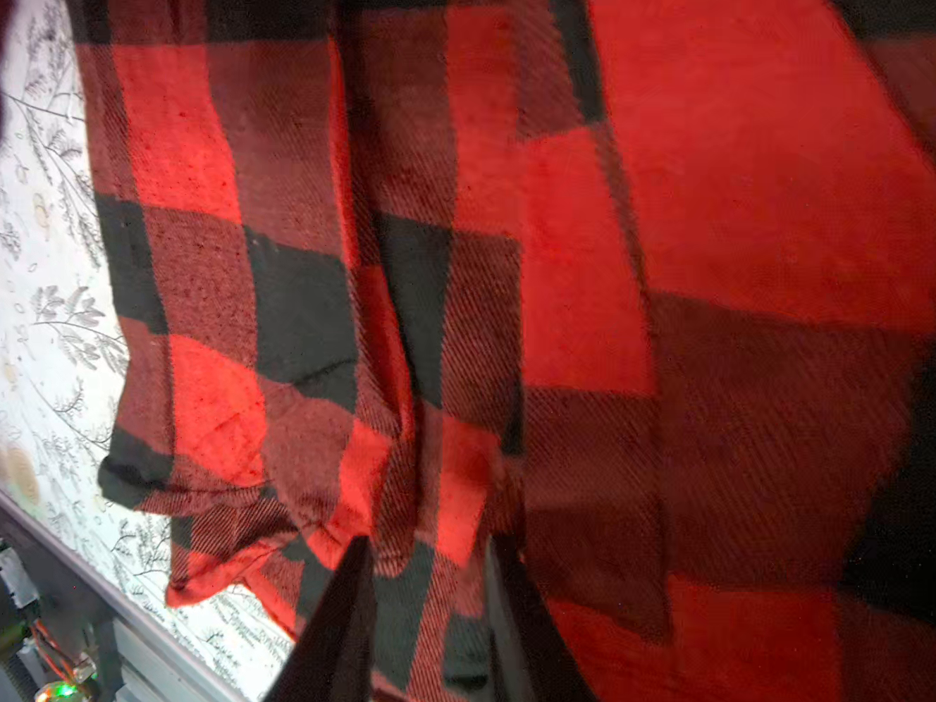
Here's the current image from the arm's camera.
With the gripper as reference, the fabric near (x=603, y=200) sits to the right.
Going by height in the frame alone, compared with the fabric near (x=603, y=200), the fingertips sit lower.
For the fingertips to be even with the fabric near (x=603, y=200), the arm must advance 0.5 centimetres.
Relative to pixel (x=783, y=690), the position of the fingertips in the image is higher.
